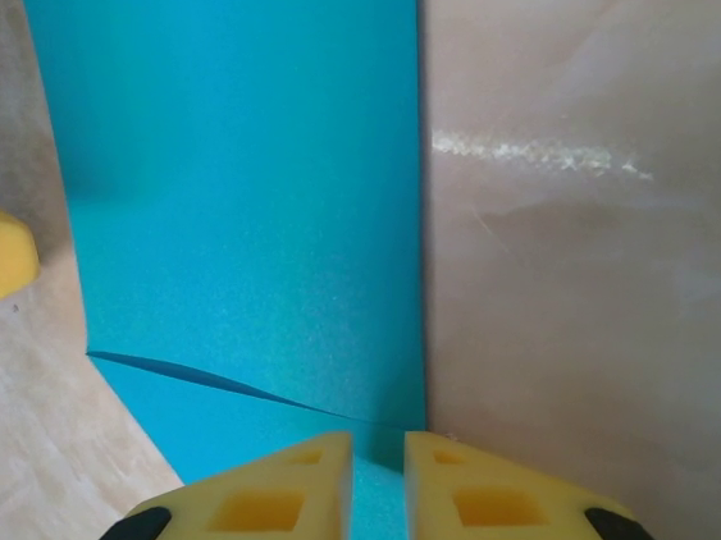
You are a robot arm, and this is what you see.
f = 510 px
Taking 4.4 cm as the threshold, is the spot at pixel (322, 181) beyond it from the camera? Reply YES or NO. YES.
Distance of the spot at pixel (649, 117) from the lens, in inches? 2.6 in.
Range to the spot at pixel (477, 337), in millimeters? 87 mm.
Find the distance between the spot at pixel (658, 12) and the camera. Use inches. 2.5 in.
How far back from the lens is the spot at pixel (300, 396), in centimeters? 11.3 cm.
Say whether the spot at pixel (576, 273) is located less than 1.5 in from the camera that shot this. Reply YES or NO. NO.
